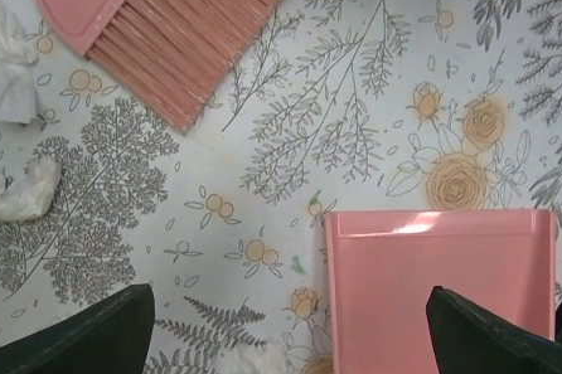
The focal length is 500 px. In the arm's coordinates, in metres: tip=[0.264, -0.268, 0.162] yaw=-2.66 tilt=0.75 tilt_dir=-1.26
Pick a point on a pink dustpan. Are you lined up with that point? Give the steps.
Pink dustpan: at (387, 256)
Where the gripper would land, going straight down: (255, 234)
Gap right in the image ≈ 0.080 m
Gap up in the image ≈ -0.014 m
Image right, in the arm's axes = (cos(yaw), sin(yaw)) = (cos(-2.66), sin(-2.66)) = (-0.886, -0.463)
Image up, in the arm's axes = (-sin(yaw), cos(yaw)) = (0.463, -0.886)
Move = gap right × image right + gap up × image up = 0.080 × (-0.886, -0.463) + (-0.014) × (0.463, -0.886) = (-0.077, -0.025) m
Goal = tip + move = (0.264, -0.268) + (-0.077, -0.025) = (0.187, -0.293) m
Distance to move = √((-0.077)² + (-0.025)²) = 0.081 m
Lined up (within 0.02 m)? 0.081 ≥ 0.02, so no
